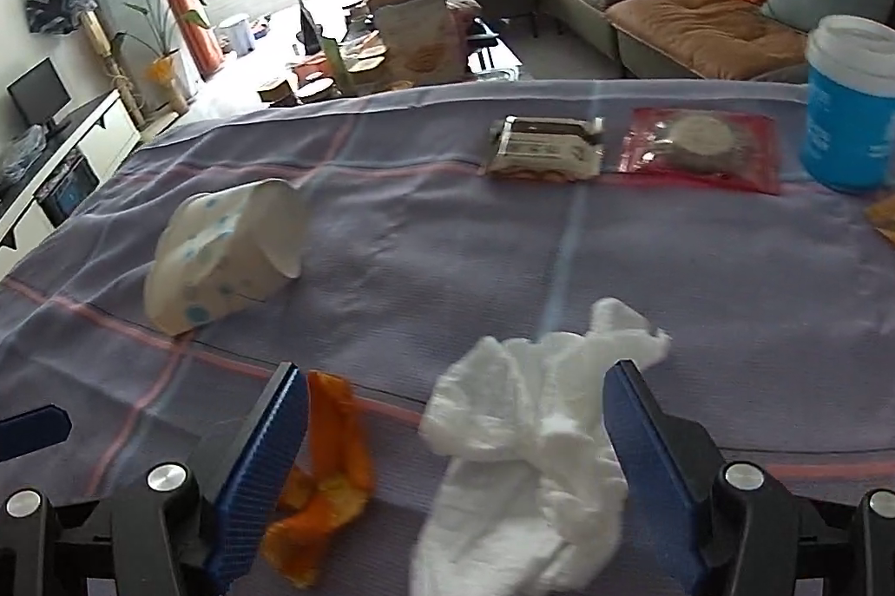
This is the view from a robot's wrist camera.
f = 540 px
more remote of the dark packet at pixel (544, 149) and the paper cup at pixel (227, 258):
The dark packet
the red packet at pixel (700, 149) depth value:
24.5 centimeters
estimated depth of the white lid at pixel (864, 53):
16.7 centimeters
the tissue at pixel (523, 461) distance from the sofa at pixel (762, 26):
136.4 centimeters
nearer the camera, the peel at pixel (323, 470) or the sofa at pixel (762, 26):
The peel
